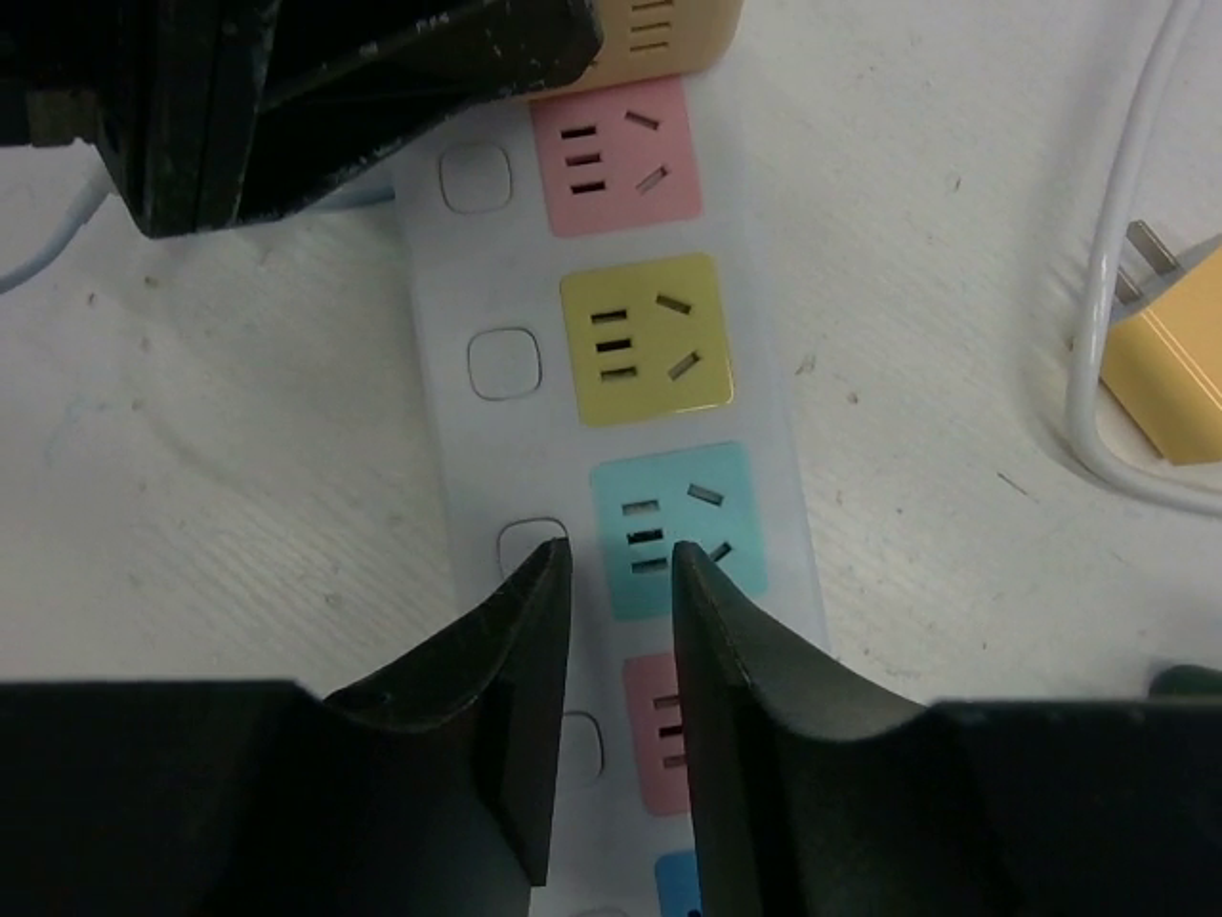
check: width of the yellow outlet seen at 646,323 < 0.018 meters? no
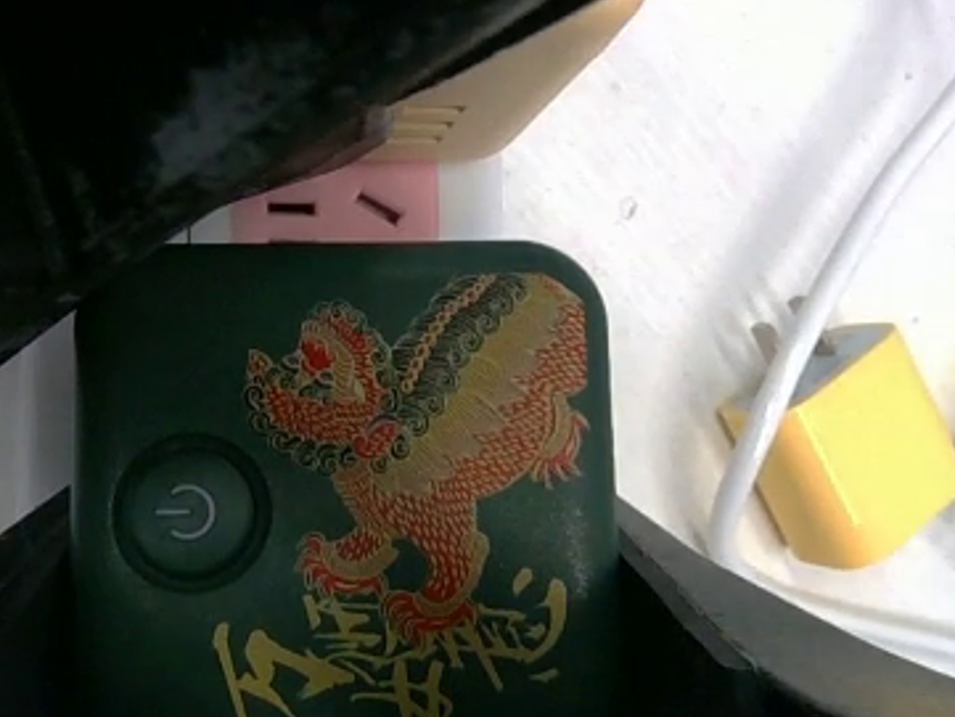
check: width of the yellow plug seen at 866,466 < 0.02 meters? no
